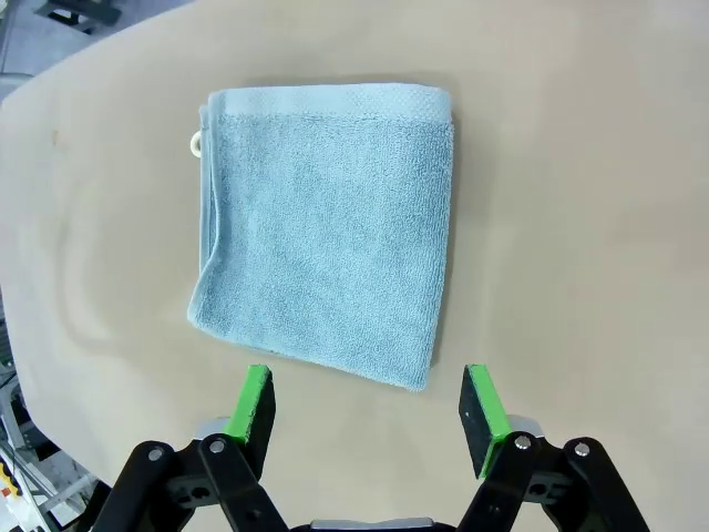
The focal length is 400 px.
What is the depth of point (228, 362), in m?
0.323
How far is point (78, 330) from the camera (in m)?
0.412
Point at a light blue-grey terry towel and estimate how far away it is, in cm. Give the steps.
Location: (326, 177)
Opposite edges: (313, 361), (329, 85)
Size in the image = √((329 − 313)² + (361 − 85)²) = 276 px
Real size ≈ 19.0 cm
Depth = focal length × real size ÷ size in the image = 400 × 19.0 ÷ 276 = 27.5 cm
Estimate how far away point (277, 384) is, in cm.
30.8
